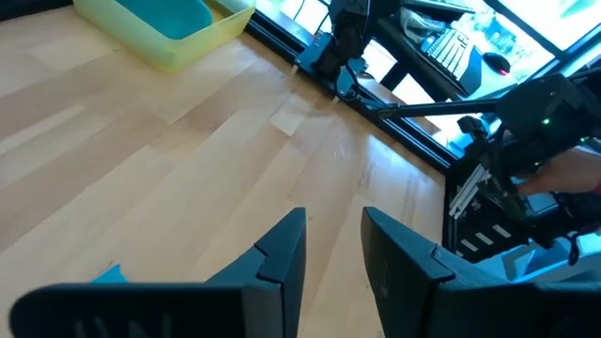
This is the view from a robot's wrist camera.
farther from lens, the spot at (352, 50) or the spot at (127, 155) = The spot at (352, 50).
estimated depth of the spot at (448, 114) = 587 mm.
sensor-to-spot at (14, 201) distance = 287 mm.
